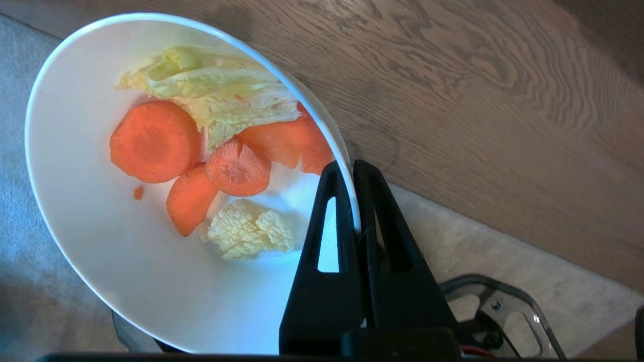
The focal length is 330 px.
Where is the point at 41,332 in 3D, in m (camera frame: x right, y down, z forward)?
(-0.780, 0.421, 0.910)

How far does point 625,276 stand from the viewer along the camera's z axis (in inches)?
35.40

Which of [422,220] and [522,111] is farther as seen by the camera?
[422,220]

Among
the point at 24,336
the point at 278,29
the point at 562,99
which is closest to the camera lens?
the point at 278,29

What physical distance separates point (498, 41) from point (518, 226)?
0.45 metres

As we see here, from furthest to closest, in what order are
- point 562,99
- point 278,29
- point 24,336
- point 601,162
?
point 24,336, point 601,162, point 562,99, point 278,29

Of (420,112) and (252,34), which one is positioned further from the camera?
(420,112)

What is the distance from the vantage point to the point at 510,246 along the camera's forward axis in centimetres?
81.9

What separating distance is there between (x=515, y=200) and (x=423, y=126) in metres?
0.30

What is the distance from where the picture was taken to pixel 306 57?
1.866 ft

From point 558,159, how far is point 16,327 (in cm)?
142.8

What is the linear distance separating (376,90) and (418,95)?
0.263 ft

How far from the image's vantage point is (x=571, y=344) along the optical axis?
1048mm

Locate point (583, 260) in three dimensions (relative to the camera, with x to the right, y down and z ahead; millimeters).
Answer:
(698, 212, 860)

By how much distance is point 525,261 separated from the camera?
849mm

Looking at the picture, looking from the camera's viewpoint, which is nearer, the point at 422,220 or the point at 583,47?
the point at 583,47

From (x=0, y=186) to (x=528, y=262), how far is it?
1.23m

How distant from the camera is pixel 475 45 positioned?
57.2cm

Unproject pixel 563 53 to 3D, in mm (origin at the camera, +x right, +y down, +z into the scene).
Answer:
(438, -230, 585)

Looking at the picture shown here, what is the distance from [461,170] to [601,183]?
0.34m

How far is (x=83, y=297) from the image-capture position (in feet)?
2.78

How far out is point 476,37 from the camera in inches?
22.25

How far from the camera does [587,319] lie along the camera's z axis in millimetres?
988
